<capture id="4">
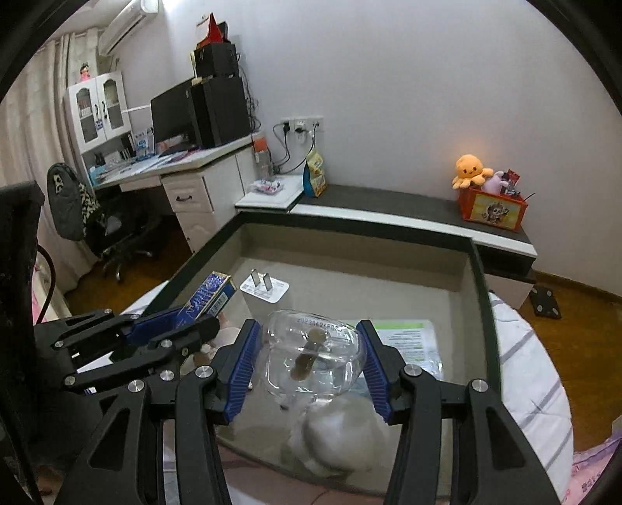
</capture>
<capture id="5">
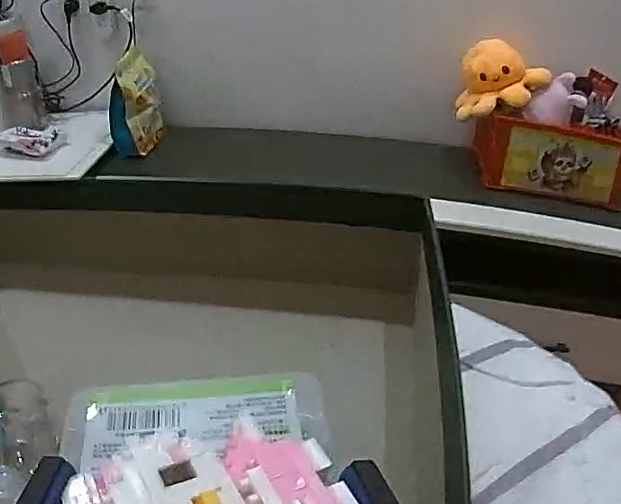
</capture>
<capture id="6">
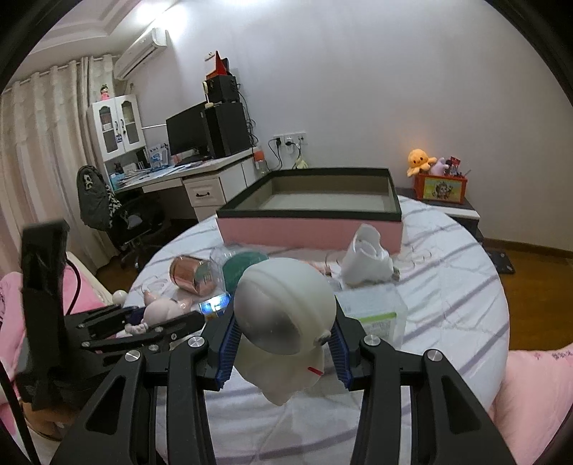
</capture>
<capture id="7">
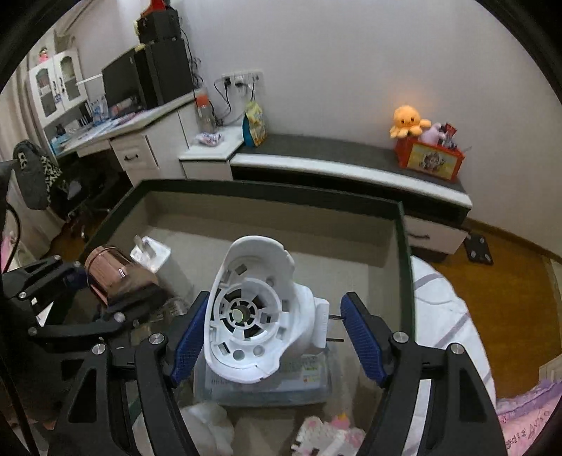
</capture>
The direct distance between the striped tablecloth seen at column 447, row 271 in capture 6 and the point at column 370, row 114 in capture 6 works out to 128.2cm.
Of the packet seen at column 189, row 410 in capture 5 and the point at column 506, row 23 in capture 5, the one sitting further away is the point at column 506, row 23 in capture 5.
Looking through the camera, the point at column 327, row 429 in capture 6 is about 10.9cm away.
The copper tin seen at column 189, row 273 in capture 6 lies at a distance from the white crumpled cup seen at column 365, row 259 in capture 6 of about 19.4cm.
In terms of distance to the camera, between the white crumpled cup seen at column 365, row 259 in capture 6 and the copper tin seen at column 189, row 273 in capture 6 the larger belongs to the copper tin.
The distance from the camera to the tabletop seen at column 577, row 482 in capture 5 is 18.8cm.
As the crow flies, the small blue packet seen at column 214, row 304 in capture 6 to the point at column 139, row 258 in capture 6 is 201.1cm.
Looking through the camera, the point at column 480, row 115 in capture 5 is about 103.5cm away.
